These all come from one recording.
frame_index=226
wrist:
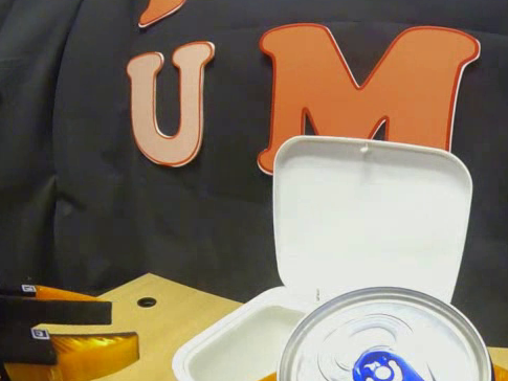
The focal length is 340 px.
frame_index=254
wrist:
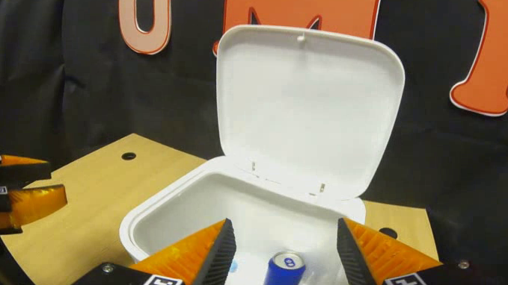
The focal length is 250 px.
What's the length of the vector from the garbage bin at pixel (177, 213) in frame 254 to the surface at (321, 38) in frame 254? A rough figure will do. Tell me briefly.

That's roughly 256 millimetres.

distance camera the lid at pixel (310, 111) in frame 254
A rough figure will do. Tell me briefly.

About 231 millimetres from the camera.

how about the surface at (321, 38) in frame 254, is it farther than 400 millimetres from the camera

No

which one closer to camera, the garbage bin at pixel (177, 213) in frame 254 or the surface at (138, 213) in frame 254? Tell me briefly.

I'd say the surface at (138, 213) in frame 254.

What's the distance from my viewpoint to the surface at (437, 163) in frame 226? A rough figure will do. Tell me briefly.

Maybe 241 millimetres.

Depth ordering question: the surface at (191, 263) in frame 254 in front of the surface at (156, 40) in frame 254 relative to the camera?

Yes

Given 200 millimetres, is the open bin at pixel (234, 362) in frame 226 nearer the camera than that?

No

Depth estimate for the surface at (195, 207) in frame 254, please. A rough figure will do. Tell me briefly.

About 287 millimetres.

